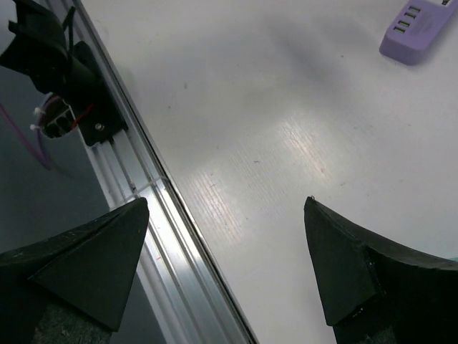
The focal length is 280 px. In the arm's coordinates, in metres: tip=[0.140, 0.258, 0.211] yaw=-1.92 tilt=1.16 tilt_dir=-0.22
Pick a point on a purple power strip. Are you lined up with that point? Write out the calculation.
Purple power strip: at (409, 36)
Going straight down, the gripper lands at: (278, 229)
Offset right in the image ≈ 0.163 m
Offset up in the image ≈ 0.216 m
Image right, in the arm's axes = (cos(yaw), sin(yaw)) = (cos(-1.92), sin(-1.92)) = (-0.342, -0.940)
Image up, in the arm's axes = (-sin(yaw), cos(yaw)) = (0.940, -0.342)
Move = offset right × image right + offset up × image up = 0.163 × (-0.342, -0.940) + 0.216 × (0.940, -0.342) = (0.147, -0.227) m
New position = tip + move = (0.140, 0.258) + (0.147, -0.227) = (0.287, 0.031) m
Length of the move = √(0.147² + (-0.227)²) = 0.270 m
Lined up (within 0.02 m)? 0.270 ≥ 0.02, so no
